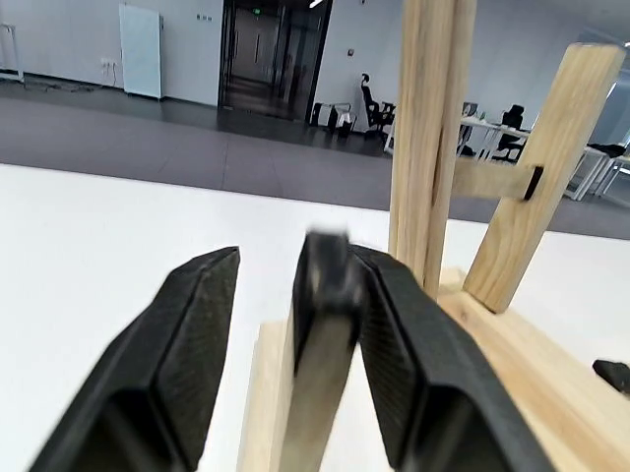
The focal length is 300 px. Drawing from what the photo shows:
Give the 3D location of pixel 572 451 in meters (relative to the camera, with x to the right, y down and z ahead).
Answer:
(0.164, 0.129, 0.184)

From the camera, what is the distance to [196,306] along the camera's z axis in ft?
0.213

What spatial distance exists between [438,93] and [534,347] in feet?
0.755

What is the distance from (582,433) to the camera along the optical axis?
19.3 centimetres

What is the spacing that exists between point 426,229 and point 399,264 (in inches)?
5.20

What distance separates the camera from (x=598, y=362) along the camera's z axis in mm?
273

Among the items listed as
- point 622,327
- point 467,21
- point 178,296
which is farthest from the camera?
point 622,327

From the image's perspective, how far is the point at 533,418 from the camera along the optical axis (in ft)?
0.650

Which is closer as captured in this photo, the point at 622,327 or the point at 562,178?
the point at 562,178

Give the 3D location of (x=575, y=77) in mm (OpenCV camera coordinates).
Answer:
(207, -133, 231)

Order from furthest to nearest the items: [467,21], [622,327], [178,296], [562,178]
1. [622,327]
2. [562,178]
3. [467,21]
4. [178,296]

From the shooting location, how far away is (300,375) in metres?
0.074

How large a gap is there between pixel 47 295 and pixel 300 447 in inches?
9.11

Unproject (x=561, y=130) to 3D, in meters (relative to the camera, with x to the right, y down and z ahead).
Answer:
(0.204, -0.095, 0.242)

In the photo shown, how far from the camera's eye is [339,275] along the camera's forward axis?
0.070 meters

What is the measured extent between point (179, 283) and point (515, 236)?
11.64 inches

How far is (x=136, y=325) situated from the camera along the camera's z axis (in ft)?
0.198

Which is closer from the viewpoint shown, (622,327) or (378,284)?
(378,284)

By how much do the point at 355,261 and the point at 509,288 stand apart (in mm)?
270

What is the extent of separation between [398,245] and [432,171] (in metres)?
0.055

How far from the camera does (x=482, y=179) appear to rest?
9.49 inches

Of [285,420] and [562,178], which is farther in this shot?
[562,178]

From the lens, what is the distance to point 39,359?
0.175 m
